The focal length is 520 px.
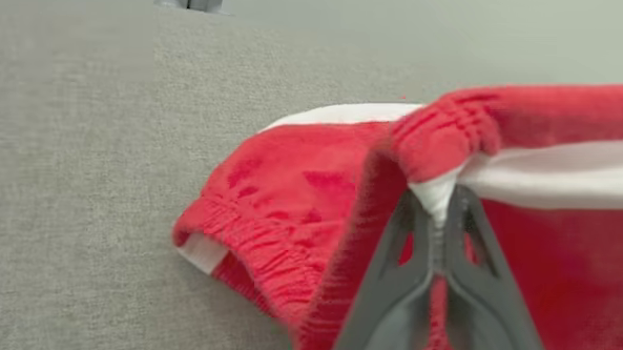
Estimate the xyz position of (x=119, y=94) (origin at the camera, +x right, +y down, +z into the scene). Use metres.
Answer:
(-0.102, -0.045, 0.305)

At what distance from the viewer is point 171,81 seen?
0.33 meters

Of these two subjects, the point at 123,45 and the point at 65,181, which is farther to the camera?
the point at 123,45

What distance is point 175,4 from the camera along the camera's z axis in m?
0.72

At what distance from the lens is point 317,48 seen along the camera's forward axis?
437mm

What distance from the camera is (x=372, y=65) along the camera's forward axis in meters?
0.44

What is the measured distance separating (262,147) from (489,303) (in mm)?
188

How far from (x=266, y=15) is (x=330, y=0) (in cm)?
9.7

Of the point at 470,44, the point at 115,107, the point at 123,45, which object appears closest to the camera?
the point at 115,107

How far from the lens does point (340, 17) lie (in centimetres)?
78.9

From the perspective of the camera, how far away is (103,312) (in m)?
0.21

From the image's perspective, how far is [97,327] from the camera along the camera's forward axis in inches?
7.96

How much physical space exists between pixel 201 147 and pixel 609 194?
0.724ft

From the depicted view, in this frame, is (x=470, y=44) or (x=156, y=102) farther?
(x=470, y=44)

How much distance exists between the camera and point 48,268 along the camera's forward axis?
0.705 feet

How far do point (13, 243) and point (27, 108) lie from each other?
0.09 metres

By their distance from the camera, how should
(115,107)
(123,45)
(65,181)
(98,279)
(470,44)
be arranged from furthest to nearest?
1. (470,44)
2. (123,45)
3. (115,107)
4. (65,181)
5. (98,279)

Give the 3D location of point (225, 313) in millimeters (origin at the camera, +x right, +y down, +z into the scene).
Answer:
(-33, 56, 218)

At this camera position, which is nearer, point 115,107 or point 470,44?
point 115,107

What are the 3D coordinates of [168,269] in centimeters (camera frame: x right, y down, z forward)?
(-5.7, 3.9, 22.7)

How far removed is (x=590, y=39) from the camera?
94.1 cm

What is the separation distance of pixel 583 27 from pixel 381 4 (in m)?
0.44

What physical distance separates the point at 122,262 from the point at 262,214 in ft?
0.19
